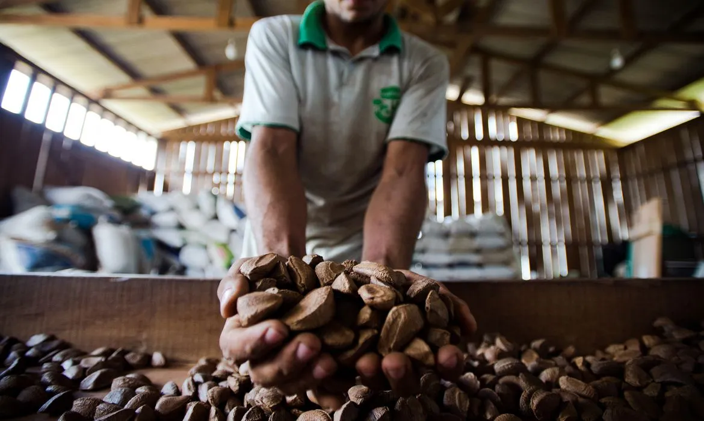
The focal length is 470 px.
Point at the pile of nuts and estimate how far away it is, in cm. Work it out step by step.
Position in the image: (351, 306)
Opposite edges: (249, 285), (458, 329)
Size in the image = √((458 - 249)² + (329 - 285)²) = 214 px
Physical size ≈ 22.0 cm
Distance from the camera = focal length · physical size / size in the image = 470 · 22.0 / 214 = 48.3 cm
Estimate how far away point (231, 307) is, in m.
0.483
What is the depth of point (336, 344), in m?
0.461
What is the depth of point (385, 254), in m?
0.674
